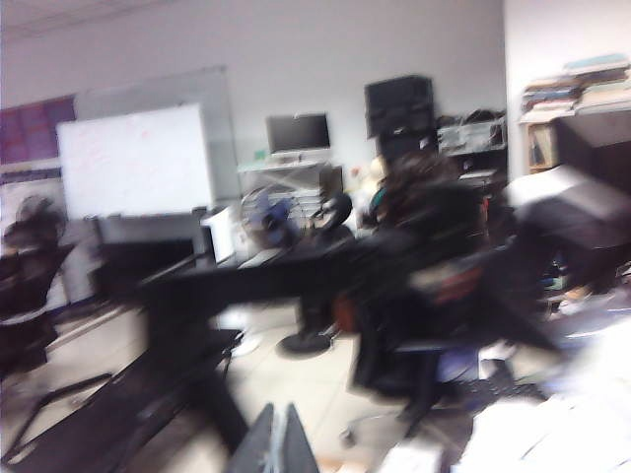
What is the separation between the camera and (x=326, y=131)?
3747mm

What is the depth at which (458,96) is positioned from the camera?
11.661ft

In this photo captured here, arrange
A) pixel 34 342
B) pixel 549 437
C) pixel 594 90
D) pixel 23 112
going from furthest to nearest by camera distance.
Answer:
pixel 23 112, pixel 594 90, pixel 34 342, pixel 549 437

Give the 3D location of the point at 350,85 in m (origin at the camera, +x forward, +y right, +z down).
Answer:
(3.624, 0.236, -1.210)

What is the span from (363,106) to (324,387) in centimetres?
231.3

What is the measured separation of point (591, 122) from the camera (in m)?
1.197

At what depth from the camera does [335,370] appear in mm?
2415

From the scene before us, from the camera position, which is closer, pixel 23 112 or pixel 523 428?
pixel 523 428

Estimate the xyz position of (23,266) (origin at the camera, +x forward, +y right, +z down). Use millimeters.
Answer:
(2172, -1437, 152)

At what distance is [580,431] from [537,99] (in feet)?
10.471

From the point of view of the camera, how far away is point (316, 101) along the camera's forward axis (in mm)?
3663

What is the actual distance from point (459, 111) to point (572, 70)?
0.809 meters

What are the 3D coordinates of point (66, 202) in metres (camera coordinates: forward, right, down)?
(3.376, -1.907, -0.244)

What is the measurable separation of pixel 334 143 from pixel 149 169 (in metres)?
1.469

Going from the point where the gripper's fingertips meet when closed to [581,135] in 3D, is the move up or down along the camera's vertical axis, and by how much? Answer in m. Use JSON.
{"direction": "up", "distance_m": 0.295}

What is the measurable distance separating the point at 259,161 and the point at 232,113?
1.430 feet

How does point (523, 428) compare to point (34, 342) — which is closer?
point (523, 428)

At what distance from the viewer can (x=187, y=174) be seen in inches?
135.73

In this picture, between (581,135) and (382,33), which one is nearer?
(581,135)

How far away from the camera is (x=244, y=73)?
11.808 feet

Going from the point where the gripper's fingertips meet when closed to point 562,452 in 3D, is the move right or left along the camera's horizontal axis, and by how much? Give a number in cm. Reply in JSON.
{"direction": "right", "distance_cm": 36.2}

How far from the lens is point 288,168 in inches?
147.01

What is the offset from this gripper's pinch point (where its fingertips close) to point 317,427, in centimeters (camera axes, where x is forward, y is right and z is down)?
(184.7, -0.5, 79.3)

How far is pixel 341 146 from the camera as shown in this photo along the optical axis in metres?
3.728

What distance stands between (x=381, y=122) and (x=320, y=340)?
1.859m

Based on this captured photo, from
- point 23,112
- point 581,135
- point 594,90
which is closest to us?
point 581,135

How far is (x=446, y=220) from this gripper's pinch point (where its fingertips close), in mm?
332
